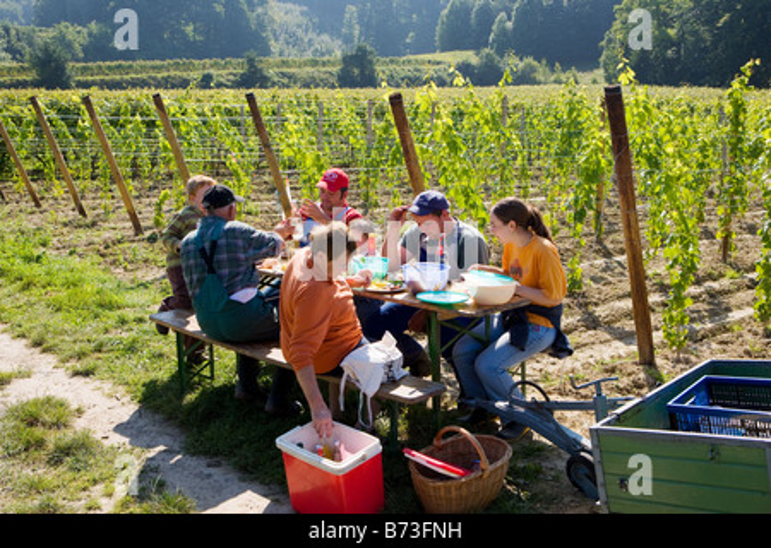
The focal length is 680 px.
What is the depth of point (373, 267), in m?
4.172
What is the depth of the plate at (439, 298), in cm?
363.3
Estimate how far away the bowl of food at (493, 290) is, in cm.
353.9
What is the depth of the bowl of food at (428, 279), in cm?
377.5
